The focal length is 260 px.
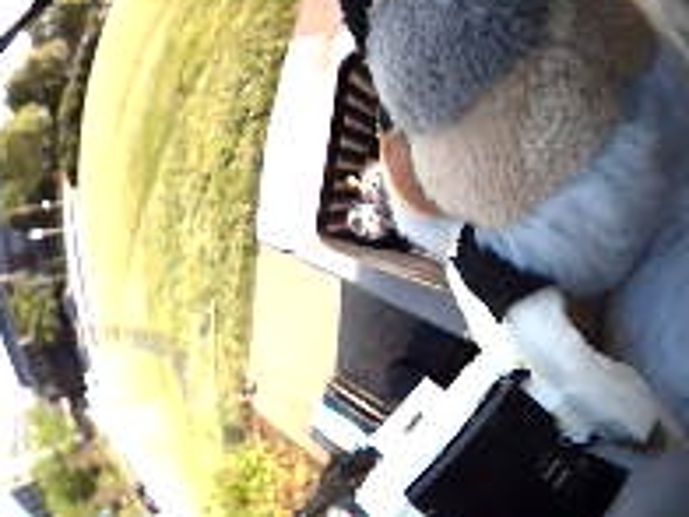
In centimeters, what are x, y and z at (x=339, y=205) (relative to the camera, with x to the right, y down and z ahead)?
(-0.9, -10.2, 51.6)

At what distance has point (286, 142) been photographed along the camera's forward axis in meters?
0.684

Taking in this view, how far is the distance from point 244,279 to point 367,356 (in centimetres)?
98.4

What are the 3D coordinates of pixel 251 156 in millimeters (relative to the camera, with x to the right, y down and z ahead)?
(-541, -626, 1515)

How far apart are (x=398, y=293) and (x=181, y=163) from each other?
90.51 inches

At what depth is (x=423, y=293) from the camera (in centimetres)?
54.1

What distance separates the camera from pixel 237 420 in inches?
82.22

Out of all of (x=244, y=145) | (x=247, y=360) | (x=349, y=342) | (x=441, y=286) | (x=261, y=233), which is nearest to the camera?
(x=441, y=286)

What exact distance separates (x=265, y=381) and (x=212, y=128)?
1.895 meters

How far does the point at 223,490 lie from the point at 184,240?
6.863 feet

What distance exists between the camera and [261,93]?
4.615 ft

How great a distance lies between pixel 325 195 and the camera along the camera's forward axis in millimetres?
482

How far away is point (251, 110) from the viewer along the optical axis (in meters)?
1.471

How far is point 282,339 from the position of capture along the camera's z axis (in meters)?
1.594

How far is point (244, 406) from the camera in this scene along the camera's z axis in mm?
1985

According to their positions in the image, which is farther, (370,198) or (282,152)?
(282,152)

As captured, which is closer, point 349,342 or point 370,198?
point 370,198

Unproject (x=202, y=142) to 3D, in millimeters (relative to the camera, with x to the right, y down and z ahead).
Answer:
(-1048, -920, 1808)

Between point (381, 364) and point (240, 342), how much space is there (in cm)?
115.8

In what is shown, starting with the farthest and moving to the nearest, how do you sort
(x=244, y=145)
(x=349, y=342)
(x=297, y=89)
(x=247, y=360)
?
(x=247, y=360) > (x=244, y=145) > (x=349, y=342) > (x=297, y=89)

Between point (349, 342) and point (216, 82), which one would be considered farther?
point (216, 82)

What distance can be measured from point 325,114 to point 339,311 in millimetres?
939

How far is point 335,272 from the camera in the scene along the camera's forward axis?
655 millimetres
